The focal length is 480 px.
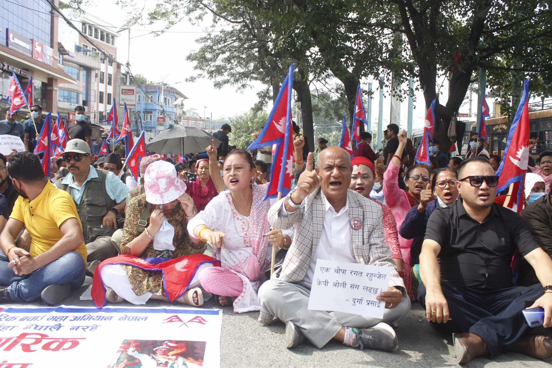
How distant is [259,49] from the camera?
19.1m

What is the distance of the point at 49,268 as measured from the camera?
13.2 ft

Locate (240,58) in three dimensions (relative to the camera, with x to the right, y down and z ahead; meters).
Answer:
(-1.47, -5.28, 20.49)

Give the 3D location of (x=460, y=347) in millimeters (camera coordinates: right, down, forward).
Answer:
(1153, 1019, 3015)

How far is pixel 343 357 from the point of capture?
309 centimetres

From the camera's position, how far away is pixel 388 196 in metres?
4.80

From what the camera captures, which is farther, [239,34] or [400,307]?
[239,34]

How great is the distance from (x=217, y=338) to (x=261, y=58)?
54.7 ft

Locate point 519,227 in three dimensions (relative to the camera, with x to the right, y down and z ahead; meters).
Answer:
(1.70, 0.30, 3.36)

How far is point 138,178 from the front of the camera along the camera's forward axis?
894cm

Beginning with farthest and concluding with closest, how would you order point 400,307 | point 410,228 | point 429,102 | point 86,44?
point 86,44
point 429,102
point 410,228
point 400,307

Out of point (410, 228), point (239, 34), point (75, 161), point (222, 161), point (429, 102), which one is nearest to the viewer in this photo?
point (410, 228)

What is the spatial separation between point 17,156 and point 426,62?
9305mm

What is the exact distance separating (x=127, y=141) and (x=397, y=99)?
830 centimetres

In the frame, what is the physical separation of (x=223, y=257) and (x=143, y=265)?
69cm

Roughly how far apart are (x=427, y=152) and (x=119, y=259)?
5000 mm

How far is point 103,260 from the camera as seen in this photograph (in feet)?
16.5

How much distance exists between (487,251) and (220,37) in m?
18.3

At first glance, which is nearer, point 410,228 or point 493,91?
point 410,228

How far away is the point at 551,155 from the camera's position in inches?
277

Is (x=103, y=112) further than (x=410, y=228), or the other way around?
(x=103, y=112)

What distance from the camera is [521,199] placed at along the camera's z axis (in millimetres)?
4595

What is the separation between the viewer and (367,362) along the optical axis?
303 cm
